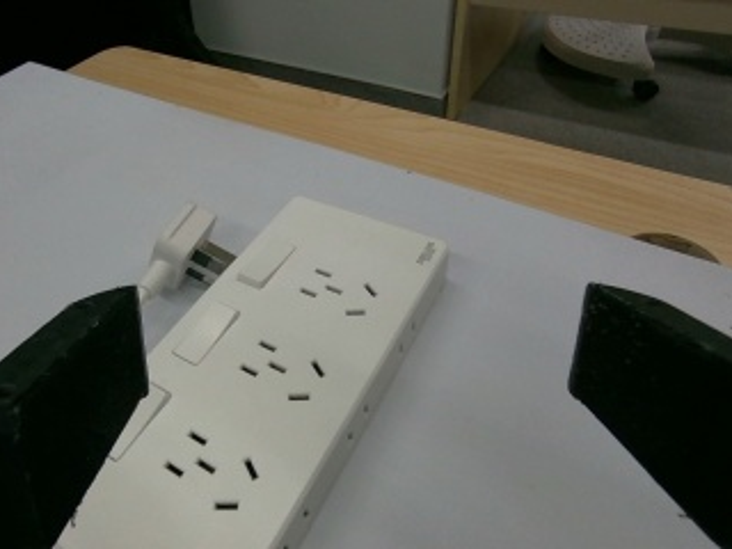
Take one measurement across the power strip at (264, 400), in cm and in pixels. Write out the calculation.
Actual size ≈ 8.7 cm
Endpoints: (161, 343), (351, 449)
Size in pixels = √((351 - 161)² + (449 - 343)²) = 218 px
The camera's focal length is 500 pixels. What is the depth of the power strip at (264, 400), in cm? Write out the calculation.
Depth = focal length · actual size / size in pixels = 500 · 8.7 / 218 = 20.0 cm
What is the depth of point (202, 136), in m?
0.36
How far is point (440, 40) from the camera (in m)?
1.31
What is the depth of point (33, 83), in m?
0.44
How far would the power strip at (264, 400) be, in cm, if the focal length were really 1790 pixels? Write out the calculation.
Depth = focal length · actual size / size in pixels = 1790 · 8.7 / 218 = 71.4 cm
